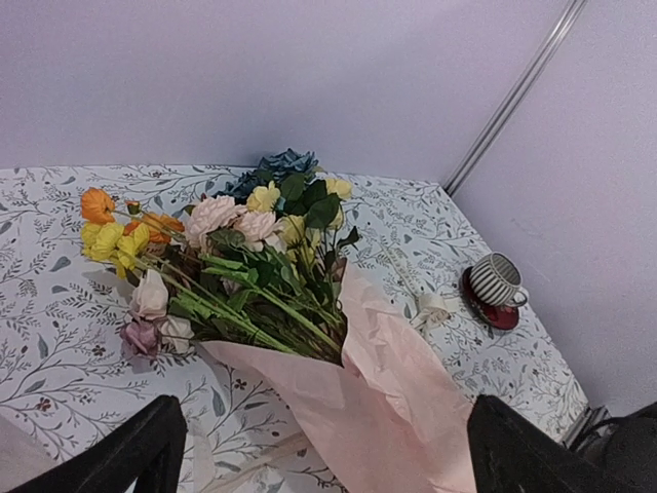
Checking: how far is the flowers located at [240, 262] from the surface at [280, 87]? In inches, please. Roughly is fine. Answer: ~13 in.
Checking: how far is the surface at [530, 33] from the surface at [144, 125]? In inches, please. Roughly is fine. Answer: ~33 in.
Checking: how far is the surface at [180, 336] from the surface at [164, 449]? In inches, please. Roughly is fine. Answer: ~11 in.
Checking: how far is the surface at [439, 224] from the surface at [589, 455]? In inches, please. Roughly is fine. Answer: ~24 in.
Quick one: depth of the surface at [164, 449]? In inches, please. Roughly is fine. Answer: ~3 in.
